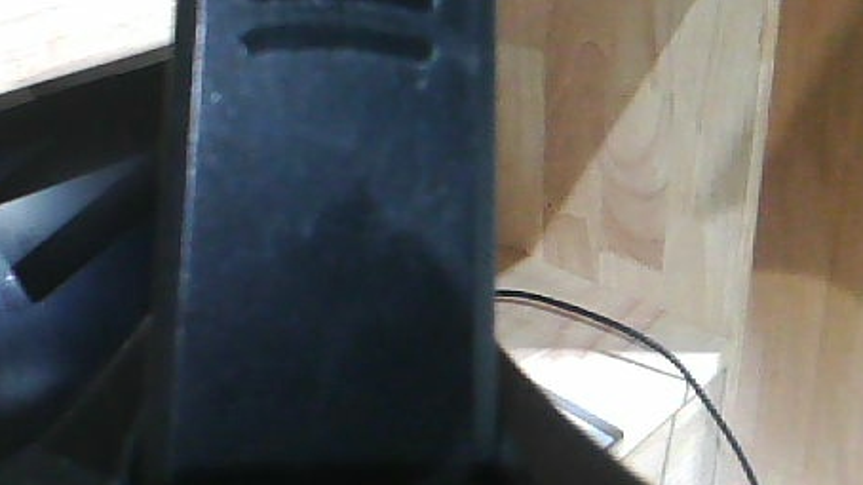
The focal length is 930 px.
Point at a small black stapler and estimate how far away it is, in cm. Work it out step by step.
Position in the image: (322, 162)
Endpoints: (163, 237), (492, 245)
Size in pixels = sqrt((492 - 163)**2 + (245 - 237)**2) = 329 px
Physical size ~ 3.1 cm
Depth = focal length * physical size / size in pixels = 930 * 3.1 / 329 = 8.8 cm
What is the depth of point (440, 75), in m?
0.090
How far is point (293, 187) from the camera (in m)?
0.087
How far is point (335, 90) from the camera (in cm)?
8.8
